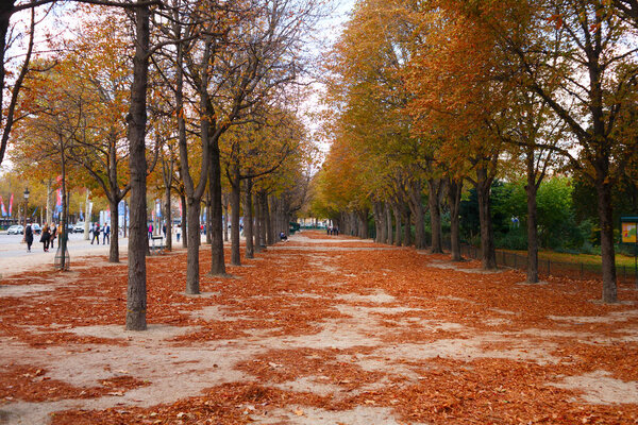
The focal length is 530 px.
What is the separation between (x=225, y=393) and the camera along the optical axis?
553cm

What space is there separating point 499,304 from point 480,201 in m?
10.0

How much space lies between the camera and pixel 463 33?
1341 cm

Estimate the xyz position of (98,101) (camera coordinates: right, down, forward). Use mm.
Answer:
(-9118, -4592, 21734)

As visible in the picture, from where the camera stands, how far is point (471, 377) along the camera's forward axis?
6230 millimetres

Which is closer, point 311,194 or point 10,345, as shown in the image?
point 10,345

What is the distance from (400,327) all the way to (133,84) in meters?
6.61

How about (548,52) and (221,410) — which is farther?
(548,52)

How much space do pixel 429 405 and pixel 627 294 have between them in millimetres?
12920

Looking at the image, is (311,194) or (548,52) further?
(311,194)

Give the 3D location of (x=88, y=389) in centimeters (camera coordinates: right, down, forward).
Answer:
(-247, 190, 565)

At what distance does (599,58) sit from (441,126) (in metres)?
4.60

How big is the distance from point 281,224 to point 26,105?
4727 cm

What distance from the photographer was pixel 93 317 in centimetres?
1035

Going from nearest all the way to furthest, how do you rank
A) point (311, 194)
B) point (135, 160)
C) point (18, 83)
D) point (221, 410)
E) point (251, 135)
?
point (221, 410) < point (135, 160) < point (18, 83) < point (251, 135) < point (311, 194)

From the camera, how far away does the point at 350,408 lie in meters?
5.14

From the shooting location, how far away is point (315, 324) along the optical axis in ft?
33.1

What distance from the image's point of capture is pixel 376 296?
47.2 ft

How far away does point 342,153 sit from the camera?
39625mm

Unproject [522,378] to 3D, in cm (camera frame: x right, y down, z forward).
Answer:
(241, 197, 622)

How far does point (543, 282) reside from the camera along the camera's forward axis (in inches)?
732

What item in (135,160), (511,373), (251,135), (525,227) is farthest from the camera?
(525,227)

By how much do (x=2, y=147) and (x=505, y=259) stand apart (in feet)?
72.7
